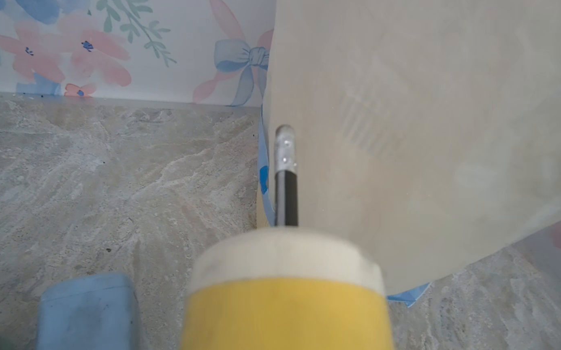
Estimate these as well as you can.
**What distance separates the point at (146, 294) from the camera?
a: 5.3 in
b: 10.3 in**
b

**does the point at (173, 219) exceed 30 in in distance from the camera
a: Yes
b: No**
b

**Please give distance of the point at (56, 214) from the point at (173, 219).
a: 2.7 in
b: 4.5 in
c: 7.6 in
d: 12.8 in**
b

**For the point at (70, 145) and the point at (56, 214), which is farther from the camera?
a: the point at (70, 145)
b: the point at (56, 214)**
a

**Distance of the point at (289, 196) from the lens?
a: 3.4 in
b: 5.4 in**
a

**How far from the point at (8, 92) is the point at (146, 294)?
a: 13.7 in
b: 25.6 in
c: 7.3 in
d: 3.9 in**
a

